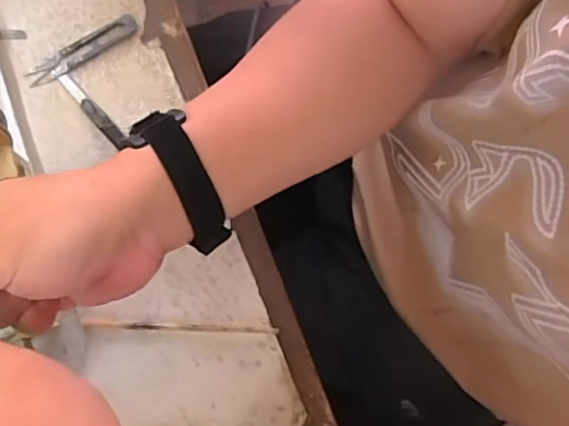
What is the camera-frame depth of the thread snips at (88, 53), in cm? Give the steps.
Opposite edges: (31, 82), (135, 19)
True size across the line of sight ≈ 10.6 cm
Size in pixels = sqrt((135 - 31)^2 + (82 - 19)^2) = 122 px
Focal length ≈ 550 px
Depth = focal length * true size / size in pixels = 550 * 10.6 / 122 = 47.8 cm
